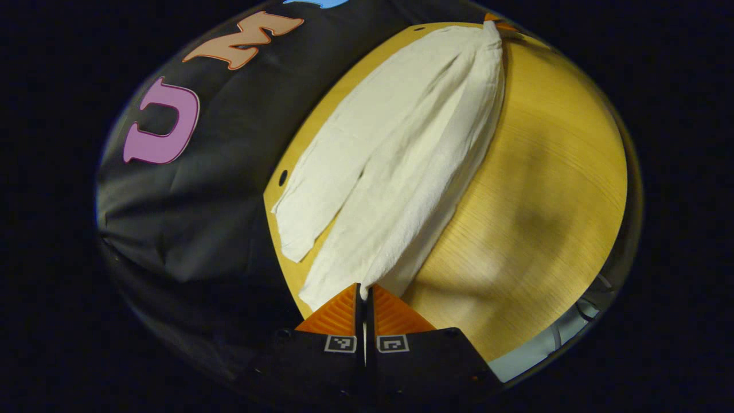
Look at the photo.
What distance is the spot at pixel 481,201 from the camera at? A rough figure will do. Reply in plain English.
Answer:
The spot at pixel 481,201 has a depth from the camera of 136mm.
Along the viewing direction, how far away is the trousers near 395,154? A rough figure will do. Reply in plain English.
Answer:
In this image, the depth of the trousers near 395,154 is roughly 206mm.
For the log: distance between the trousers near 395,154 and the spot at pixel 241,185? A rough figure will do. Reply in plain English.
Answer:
distance from the trousers near 395,154 to the spot at pixel 241,185 is roughly 555mm
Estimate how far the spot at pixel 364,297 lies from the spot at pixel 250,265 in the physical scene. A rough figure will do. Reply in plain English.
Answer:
Taking depth into account, the spot at pixel 250,265 and the spot at pixel 364,297 are 725mm apart.
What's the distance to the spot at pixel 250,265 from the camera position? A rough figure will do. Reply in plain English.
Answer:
Relative to the camera, the spot at pixel 250,265 sits at a depth of 622mm.
